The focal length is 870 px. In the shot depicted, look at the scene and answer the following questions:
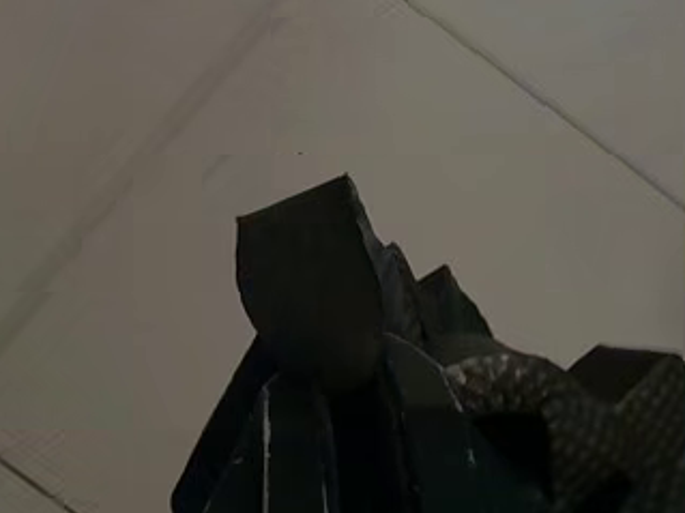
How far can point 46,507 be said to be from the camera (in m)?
0.688

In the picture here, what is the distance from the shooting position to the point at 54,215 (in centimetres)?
75.7

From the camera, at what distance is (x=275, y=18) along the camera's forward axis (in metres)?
0.865

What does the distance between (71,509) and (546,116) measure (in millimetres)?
586

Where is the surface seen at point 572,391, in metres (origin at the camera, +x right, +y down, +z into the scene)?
(0.029, 0.017, 0.114)

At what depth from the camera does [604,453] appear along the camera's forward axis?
11.3 centimetres

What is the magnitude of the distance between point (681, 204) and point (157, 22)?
1.818 ft

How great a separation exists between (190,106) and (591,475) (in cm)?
74.4

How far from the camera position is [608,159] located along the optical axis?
90.3cm

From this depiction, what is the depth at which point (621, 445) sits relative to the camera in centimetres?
11.5

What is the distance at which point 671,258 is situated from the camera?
2.910 feet

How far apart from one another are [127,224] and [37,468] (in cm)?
22.2

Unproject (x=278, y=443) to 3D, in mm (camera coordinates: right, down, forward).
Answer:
(-7, 19, 88)

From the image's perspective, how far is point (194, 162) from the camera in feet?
2.619

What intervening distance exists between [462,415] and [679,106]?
934 mm

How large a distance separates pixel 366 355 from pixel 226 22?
0.798 metres

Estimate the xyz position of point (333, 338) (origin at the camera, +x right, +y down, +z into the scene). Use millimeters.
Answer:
(-1, 9, 102)

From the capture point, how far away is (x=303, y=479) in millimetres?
84
